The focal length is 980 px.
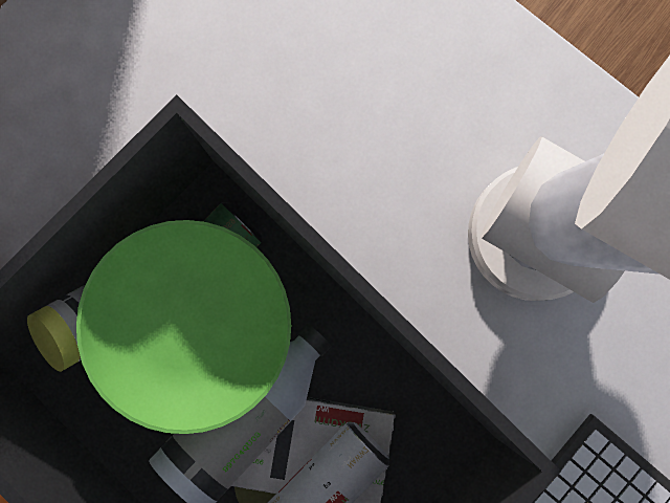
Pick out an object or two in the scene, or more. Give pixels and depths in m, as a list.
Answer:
- bottle [242, 439]: 0.826 m
- bowl [183, 327]: 0.816 m

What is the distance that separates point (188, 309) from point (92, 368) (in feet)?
0.31

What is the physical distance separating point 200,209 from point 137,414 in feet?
0.80

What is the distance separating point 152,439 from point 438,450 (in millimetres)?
273

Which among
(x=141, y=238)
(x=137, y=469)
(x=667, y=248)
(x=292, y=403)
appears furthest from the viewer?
(x=137, y=469)

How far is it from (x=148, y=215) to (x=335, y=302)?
196 mm

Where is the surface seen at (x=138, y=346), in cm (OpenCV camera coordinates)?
(-16.2, 7.8, 80.6)

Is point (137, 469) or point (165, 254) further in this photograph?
point (137, 469)

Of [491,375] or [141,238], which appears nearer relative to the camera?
[141,238]

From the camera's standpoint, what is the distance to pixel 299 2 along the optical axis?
96.7 cm

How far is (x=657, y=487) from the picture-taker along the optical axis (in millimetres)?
913

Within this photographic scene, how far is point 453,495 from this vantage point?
0.88 m

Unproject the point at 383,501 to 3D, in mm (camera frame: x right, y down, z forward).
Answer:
(46, 237, 927)

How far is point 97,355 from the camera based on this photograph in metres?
0.78

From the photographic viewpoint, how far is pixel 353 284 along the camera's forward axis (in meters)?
0.72

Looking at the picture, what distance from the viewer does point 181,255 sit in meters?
0.81

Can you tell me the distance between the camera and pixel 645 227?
377mm

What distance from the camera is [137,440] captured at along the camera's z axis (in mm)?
932
